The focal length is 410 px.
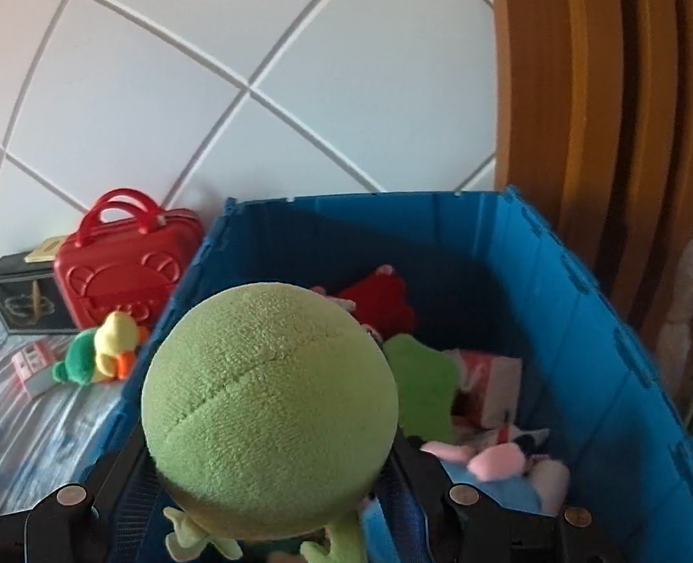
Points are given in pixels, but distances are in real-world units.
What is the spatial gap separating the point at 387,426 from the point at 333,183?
656 mm

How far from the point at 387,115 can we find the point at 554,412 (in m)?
0.48

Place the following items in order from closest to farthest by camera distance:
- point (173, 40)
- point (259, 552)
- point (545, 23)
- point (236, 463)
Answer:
point (236, 463)
point (259, 552)
point (545, 23)
point (173, 40)

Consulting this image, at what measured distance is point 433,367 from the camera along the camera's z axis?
0.41m

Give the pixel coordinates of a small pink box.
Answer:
(32, 371)

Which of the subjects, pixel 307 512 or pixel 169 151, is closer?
pixel 307 512

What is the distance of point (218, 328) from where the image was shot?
8.9 centimetres

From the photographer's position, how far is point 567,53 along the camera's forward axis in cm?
50.9

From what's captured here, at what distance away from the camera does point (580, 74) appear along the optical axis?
51.6cm

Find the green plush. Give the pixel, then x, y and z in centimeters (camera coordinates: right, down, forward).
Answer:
[270,411], at (-1.5, 2.7, 8.1)

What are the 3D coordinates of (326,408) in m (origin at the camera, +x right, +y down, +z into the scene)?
(-0.004, 0.027, 0.086)

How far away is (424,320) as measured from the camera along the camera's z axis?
0.62 meters

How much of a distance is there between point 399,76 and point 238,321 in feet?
1.94

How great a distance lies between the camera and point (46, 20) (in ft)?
1.77

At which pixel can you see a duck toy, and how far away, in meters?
(101,358), 0.594 meters

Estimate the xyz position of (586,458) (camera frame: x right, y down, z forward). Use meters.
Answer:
(0.234, 0.157, 0.312)

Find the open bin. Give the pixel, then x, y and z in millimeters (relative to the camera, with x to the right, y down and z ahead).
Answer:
(576, 318), at (233, 33, 365)

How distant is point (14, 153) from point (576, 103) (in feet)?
3.68

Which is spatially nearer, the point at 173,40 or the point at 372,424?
the point at 372,424

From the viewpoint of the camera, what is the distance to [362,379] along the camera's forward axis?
0.09m

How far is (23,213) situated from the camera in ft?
2.45
